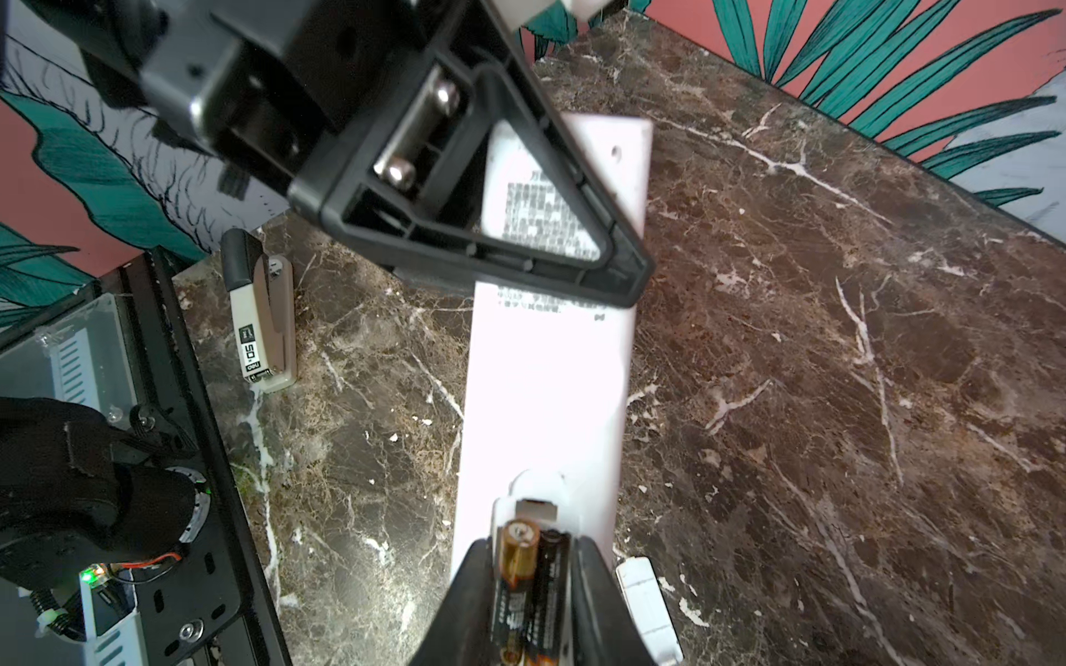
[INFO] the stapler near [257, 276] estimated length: 0.147 m
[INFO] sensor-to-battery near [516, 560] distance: 0.101 m
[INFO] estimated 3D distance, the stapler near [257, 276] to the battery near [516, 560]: 0.388 m
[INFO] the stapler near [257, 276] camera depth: 0.363 m
